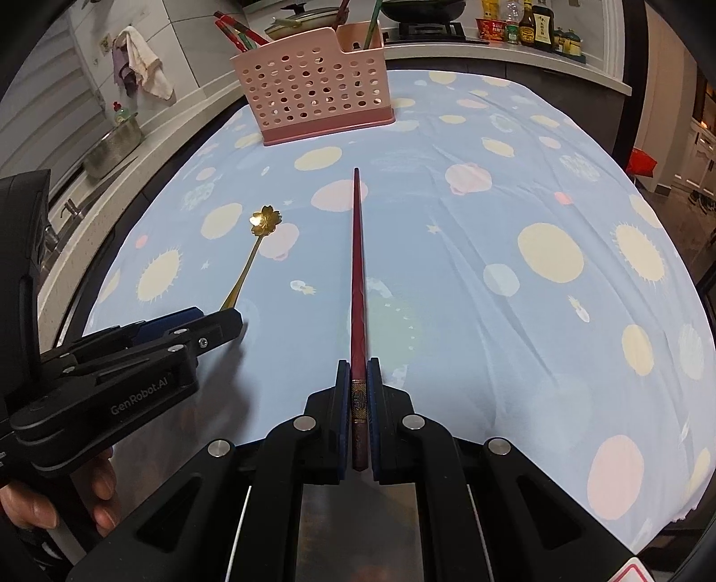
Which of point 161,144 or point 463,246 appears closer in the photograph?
point 463,246

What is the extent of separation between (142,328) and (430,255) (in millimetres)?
186

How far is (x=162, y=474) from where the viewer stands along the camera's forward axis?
0.117 meters

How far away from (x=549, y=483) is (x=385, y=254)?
15.5cm

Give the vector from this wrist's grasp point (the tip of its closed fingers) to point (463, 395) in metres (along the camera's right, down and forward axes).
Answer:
(0.049, 0.009, -0.008)

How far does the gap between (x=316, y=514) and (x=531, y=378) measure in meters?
0.125

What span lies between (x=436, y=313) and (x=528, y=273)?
6.8 cm

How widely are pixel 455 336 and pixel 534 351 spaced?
0.150 ft

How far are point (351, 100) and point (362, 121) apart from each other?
33 mm

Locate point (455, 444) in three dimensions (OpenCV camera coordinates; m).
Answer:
(0.026, 0.039, 0.065)

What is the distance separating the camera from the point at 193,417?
5.44 inches

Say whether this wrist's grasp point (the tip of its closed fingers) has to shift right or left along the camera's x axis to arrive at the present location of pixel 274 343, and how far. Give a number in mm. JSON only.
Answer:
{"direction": "left", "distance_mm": 51}

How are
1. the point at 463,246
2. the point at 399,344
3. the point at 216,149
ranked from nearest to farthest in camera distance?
the point at 399,344 → the point at 463,246 → the point at 216,149

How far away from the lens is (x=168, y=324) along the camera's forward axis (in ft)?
0.471

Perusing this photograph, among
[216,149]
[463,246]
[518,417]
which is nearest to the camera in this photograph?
[518,417]

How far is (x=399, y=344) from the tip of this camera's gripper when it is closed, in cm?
2.8

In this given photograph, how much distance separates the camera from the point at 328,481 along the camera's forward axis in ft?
0.208

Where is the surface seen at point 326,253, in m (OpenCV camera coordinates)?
(-0.022, -0.033, 0.188)

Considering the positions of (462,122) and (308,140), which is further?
(308,140)

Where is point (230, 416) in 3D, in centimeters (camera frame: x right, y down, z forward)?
(-7.3, 6.5, 13.6)

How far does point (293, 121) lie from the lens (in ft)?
0.976

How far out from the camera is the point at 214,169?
320 millimetres

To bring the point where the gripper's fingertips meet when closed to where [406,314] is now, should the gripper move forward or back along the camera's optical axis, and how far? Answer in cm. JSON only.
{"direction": "forward", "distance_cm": 2.2}

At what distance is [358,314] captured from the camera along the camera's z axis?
146 mm

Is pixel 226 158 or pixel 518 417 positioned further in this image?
pixel 226 158

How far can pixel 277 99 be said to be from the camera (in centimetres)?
26.9

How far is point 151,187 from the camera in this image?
1.270 ft
